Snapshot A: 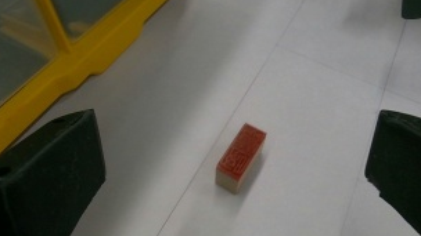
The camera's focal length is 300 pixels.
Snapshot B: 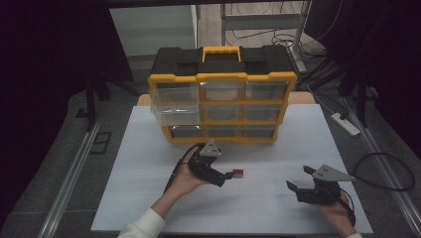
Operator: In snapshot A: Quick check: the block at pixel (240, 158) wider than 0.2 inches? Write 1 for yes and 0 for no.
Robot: 1
